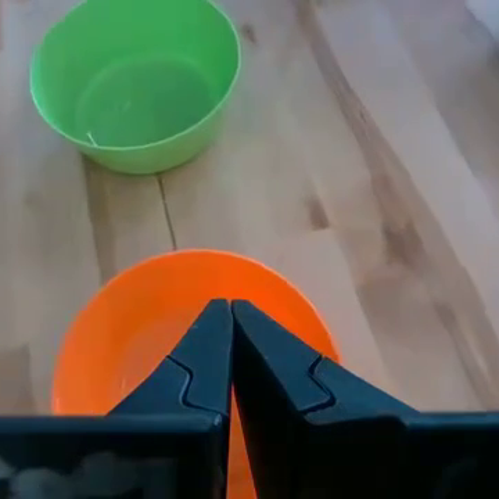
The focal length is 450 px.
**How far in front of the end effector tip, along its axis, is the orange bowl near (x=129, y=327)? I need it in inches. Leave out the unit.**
3.6

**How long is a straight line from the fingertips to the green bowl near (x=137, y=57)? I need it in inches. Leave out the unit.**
9.7

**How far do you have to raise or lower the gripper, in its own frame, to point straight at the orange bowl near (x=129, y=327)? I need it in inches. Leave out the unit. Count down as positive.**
+2.2

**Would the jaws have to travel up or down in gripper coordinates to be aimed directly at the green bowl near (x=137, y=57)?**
up

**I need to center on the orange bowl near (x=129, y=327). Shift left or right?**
left

